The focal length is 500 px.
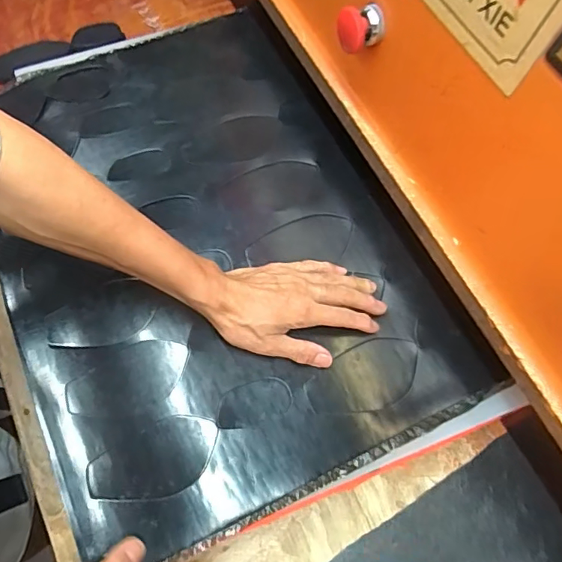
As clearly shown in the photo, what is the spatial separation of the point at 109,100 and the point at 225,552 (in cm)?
52.6

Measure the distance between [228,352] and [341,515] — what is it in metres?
0.194

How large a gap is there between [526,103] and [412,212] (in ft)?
0.509

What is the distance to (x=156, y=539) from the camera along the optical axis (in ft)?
1.368

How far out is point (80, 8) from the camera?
0.738 meters

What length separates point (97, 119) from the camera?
0.579 metres

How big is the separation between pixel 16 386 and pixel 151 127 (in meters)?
0.330

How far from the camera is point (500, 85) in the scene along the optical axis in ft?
1.245

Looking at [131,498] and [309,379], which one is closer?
[131,498]

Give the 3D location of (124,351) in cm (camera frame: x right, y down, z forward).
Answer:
(-15.8, 7.1, 47.8)

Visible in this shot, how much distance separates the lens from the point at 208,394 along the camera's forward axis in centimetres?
46.7

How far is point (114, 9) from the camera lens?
74.4 centimetres

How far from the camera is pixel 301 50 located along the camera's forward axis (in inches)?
22.58

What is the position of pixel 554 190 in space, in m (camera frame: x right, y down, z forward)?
(0.194, -0.064, 0.391)

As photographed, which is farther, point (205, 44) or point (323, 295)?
point (205, 44)

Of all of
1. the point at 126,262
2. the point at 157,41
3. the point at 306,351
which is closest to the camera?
the point at 126,262

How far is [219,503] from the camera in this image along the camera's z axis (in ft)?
1.436

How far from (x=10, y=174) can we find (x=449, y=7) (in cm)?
34.7

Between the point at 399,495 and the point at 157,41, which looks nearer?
the point at 399,495

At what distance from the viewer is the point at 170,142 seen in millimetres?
578

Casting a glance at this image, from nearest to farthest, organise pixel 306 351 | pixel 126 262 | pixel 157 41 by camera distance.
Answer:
pixel 126 262 < pixel 306 351 < pixel 157 41

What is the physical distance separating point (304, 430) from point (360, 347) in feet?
0.338

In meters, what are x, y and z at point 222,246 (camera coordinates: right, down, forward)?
(-0.066, -0.037, 0.538)
